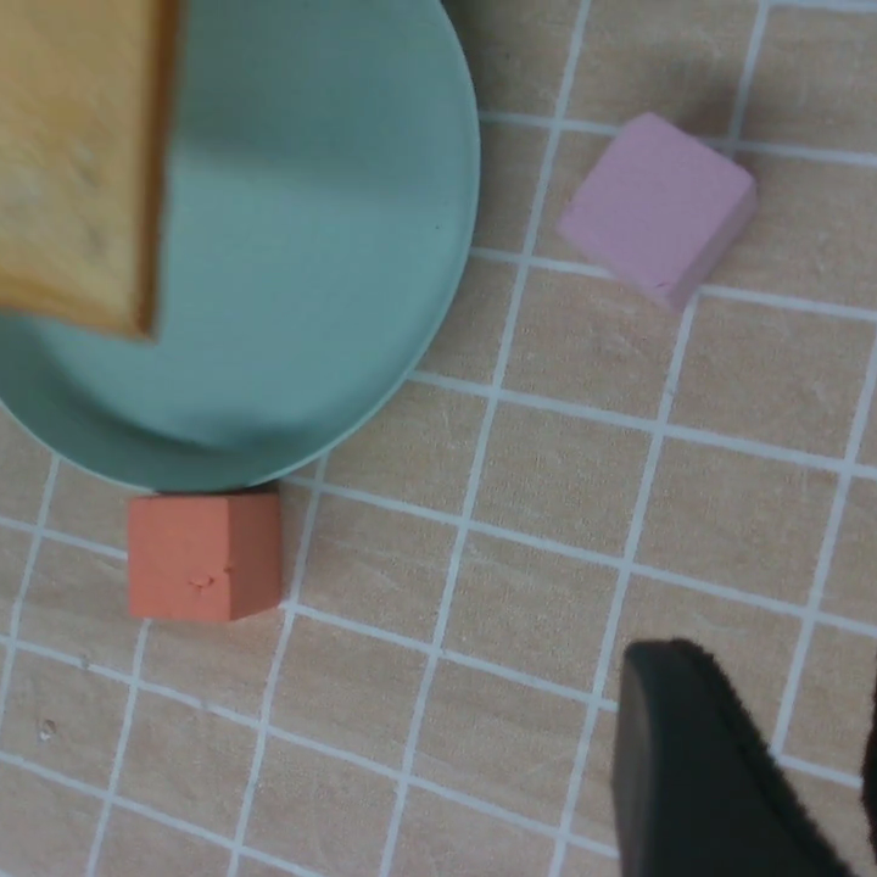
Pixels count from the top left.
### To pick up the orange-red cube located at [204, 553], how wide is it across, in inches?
Best guess: 1.9 inches.

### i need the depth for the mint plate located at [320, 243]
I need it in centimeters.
34.2 centimeters from the camera.

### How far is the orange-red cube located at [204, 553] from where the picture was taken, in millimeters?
Somewhere near 319 millimeters.

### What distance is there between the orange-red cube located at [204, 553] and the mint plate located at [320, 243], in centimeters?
About 10.3 centimeters, straight-line.

